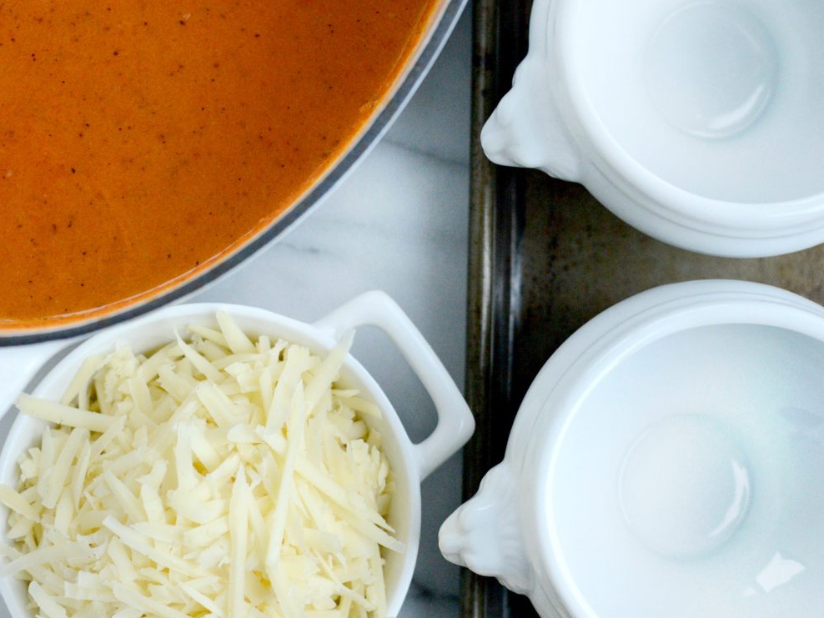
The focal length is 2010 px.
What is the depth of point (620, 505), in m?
0.580
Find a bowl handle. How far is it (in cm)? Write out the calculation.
Pixel: (422, 367)
Endpoints: (360, 294), (459, 446)
Size in the image = √((459 − 360)² + (446 − 294)²) = 181 px
Physical size ≈ 5.1 cm
Distance from the camera = focal length × physical size ÷ size in the image = 2010 × 5.1 ÷ 181 = 56.6 cm
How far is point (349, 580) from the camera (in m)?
0.563
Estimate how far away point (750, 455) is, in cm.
58.5
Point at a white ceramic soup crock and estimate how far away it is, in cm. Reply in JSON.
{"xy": [146, 339], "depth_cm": 58.2}
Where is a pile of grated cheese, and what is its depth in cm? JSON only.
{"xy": [202, 521], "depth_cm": 54.8}
